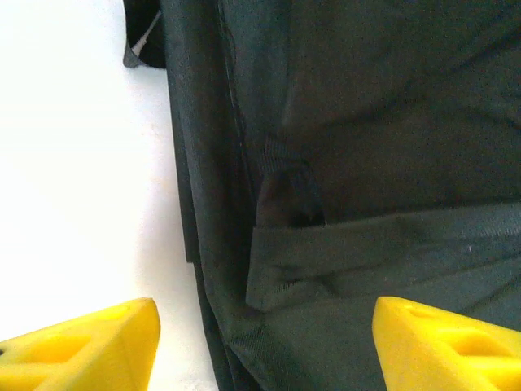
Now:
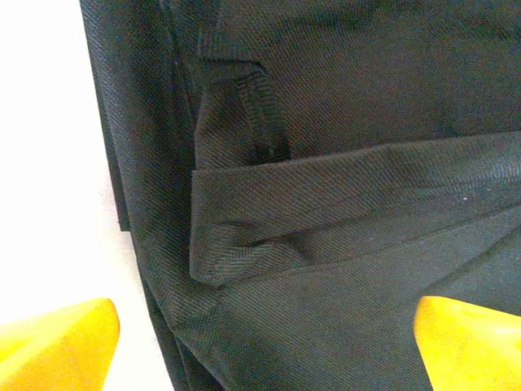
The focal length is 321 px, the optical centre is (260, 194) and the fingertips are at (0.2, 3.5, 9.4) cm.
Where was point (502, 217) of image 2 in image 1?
[505, 265]
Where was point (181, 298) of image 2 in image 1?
[236, 321]
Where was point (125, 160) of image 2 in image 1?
[201, 215]
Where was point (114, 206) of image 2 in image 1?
[183, 244]
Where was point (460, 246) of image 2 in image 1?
[468, 288]
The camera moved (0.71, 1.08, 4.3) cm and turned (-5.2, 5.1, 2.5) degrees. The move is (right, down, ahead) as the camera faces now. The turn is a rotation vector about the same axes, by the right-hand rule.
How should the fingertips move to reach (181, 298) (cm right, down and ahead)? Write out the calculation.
Same point in image 1: (236, 321)
Lens distortion: small
Corrected for the turn = (236, 321) rotated by (5.2, -5.1, -2.5) degrees = (213, 291)
Disparity in x = 213 - 181 = 32 px
Pixels from centre = 213 - 260 = -47 px
Depth = (focal length * move right - pixels from centre * move ahead) / disparity = (321 * 0.71 - (-47) * 4.3) / 32 = (227.91 - (-202.1)) / 32 = 430.01 / 32 = 13.4 cm
Right of the camera = (x - centre x) * depth / focal length = (181 - 260) * 13.4 / 321 = -3.3 cm
Down from the camera = (y - centre y) * depth / focal length = (298 - 194) * 13.4 / 321 = 4.3 cm
Offset = (right, down, depth) - fingertips = (-3.3, 4.3, 13.4) - (0.2, 3.5, 9.4) = (-3.5, 0.8, 4.0) cm
If I closed now, would that point be between the fingertips? no
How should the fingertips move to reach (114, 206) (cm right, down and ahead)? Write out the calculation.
Same point in image 1: (183, 244)
Lens distortion: small
Corrected for the turn = (183, 244) rotated by (5.2, -5.1, -2.5) degrees = (155, 219)
Disparity in x = 155 - 114 = 41 px
Pixels from centre = 155 - 260 = -105 px
Depth = (focal length * move right - pixels from centre * move ahead) / disparity = (321 * 0.71 - (-105) * 4.3) / 41 = (227.91 - (-451.5)) / 41 = 679.41 / 41 = 16.6 cm
Right of the camera = (x - centre x) * depth / focal length = (114 - 260) * 16.6 / 321 = -7.6 cm
Down from the camera = (y - centre y) * depth / focal length = (206 - 194) * 16.6 / 321 = 0.6 cm
Offset = (right, down, depth) - fingertips = (-7.6, 0.6, 16.6) - (0.2, 3.5, 9.4) = (-7.8, -2.9, 7.2) cm
If I closed now, would that point be between the fingertips? no
